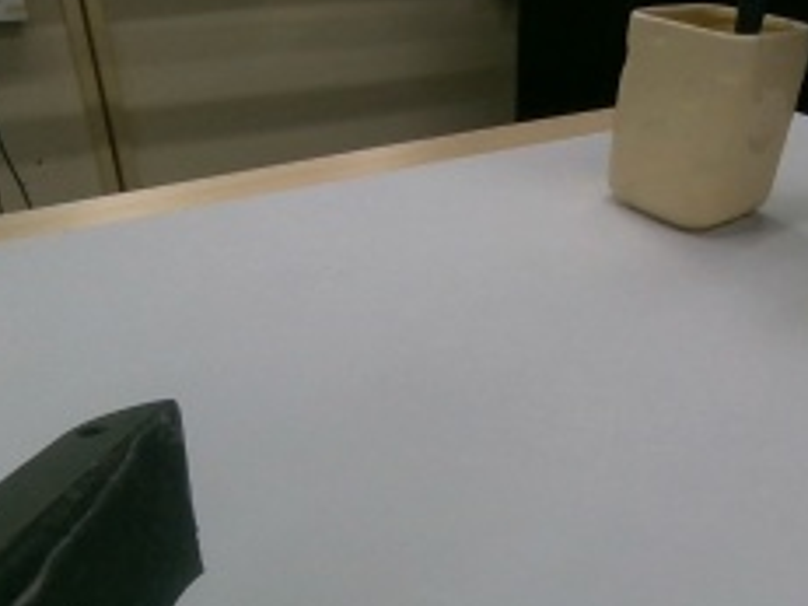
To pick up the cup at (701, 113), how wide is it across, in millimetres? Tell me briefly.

The true width of the cup at (701, 113) is 94 mm.

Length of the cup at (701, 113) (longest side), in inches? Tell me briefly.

Judging from the image, the cup at (701, 113) is about 5.3 in long.

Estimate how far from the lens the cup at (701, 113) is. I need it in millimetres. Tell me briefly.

From the lens, the cup at (701, 113) is about 403 mm away.

